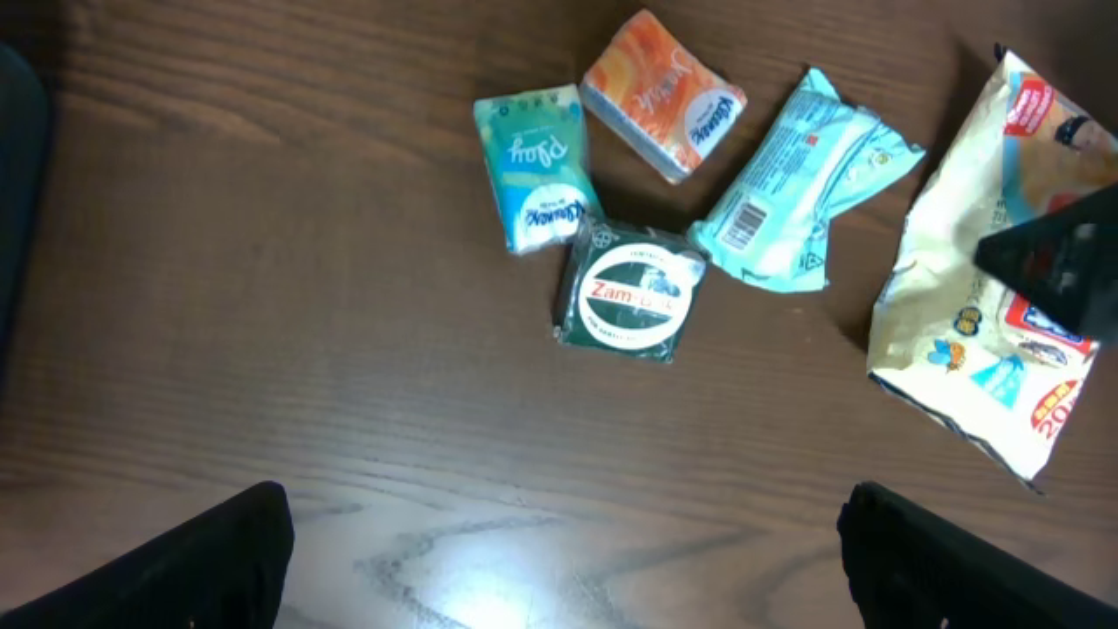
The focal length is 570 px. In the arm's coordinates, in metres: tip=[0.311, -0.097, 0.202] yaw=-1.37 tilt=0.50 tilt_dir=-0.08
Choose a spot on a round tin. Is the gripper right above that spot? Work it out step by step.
Round tin: at (633, 292)
Spot straight below the gripper: (501, 385)
Error right in the picture ≈ 0.060 m
Error up in the picture ≈ 0.049 m
Picture right, in the arm's axes = (cos(yaw), sin(yaw)) = (cos(-1.37), sin(-1.37)) = (0.199, -0.980)
Picture up, in the arm's axes = (-sin(yaw), cos(yaw)) = (0.980, 0.199)
Move = error right · picture right + error up · picture up = 0.060 · (0.199, -0.980) + 0.049 · (0.980, 0.199) = (0.060, -0.049) m
Target = tip + move = (0.311, -0.097) + (0.060, -0.049) = (0.371, -0.146) m
Distance to move = √(0.060² + (-0.049)²) = 0.077 m
Lined up (within 0.02 m)? 0.077 ≥ 0.02, so no
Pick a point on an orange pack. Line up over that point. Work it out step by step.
Orange pack: at (664, 96)
Spot straight below the gripper: (501, 385)
Error right in the picture ≈ 0.077 m
Error up in the picture ≈ 0.148 m
Picture right, in the arm's axes = (cos(yaw), sin(yaw)) = (cos(-1.37), sin(-1.37)) = (0.199, -0.980)
Picture up, in the arm's axes = (-sin(yaw), cos(yaw)) = (0.980, 0.199)
Move = error right · picture right + error up · picture up = 0.077 · (0.199, -0.980) + 0.148 · (0.980, 0.199) = (0.160, -0.046) m
Target = tip + move = (0.311, -0.097) + (0.160, -0.046) = (0.471, -0.143) m
Distance to move = √(0.160² + (-0.046)²) = 0.166 m
Lined up before the move (within 0.02 m)? 0.166 ≥ 0.02, so no
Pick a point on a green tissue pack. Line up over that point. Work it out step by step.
Green tissue pack: at (530, 170)
Spot straight below the gripper: (501, 385)
Error right in the picture ≈ 0.009 m
Error up in the picture ≈ 0.106 m
Picture right, in the arm's axes = (cos(yaw), sin(yaw)) = (cos(-1.37), sin(-1.37)) = (0.199, -0.980)
Picture up, in the arm's axes = (-sin(yaw), cos(yaw)) = (0.980, 0.199)
Move = error right · picture right + error up · picture up = 0.009 · (0.199, -0.980) + 0.106 · (0.980, 0.199) = (0.106, 0.012) m
Target = tip + move = (0.311, -0.097) + (0.106, 0.012) = (0.417, -0.085) m
Distance to move = √(0.106² + 0.012²) = 0.107 m
Lined up before the move (within 0.02 m)? 0.107 ≥ 0.02, so no
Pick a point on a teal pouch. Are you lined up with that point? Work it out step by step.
Teal pouch: at (804, 175)
Spot straight below the gripper: (501, 385)
Error right in the picture ≈ 0.150 m
Error up in the picture ≈ 0.110 m
Picture right, in the arm's axes = (cos(yaw), sin(yaw)) = (cos(-1.37), sin(-1.37)) = (0.199, -0.980)
Picture up, in the arm's axes = (-sin(yaw), cos(yaw)) = (0.980, 0.199)
Move = error right · picture right + error up · picture up = 0.150 · (0.199, -0.980) + 0.110 · (0.980, 0.199) = (0.138, -0.125) m
Target = tip + move = (0.311, -0.097) + (0.138, -0.125) = (0.449, -0.222) m
Distance to move = √(0.138² + (-0.125)²) = 0.186 m
Lined up (within 0.02 m)? 0.186 ≥ 0.02, so no
